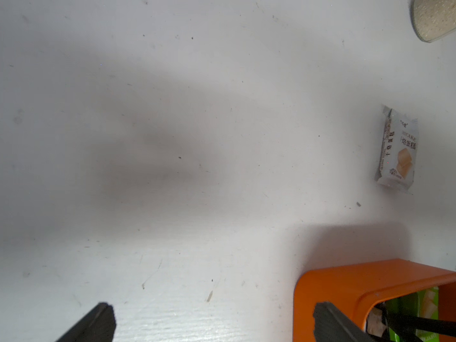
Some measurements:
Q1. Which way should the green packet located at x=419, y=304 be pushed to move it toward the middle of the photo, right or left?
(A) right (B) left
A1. (B) left

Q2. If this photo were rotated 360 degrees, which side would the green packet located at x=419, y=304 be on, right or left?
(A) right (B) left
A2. (A) right

